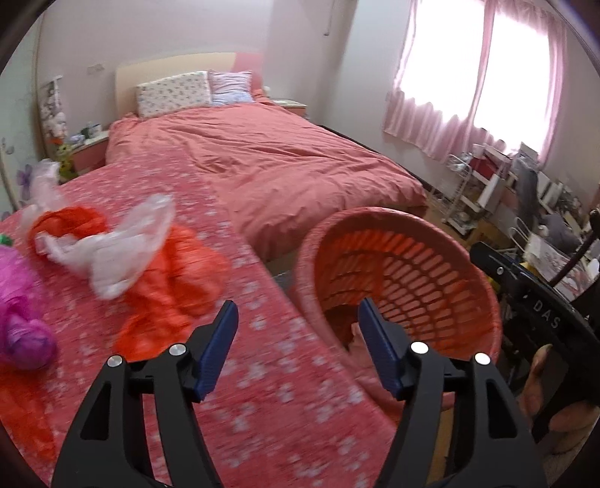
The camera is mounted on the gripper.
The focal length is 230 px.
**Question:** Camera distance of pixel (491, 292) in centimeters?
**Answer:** around 22.9 cm

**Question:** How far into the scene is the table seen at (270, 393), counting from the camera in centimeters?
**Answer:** around 12.9 cm

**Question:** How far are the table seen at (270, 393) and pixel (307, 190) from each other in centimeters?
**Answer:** around 70.1 cm

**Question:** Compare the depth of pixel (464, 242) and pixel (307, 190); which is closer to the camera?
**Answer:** pixel (307, 190)

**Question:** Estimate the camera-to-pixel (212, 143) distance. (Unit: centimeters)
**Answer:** around 106.9 cm

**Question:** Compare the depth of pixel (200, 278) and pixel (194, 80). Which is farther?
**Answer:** pixel (194, 80)

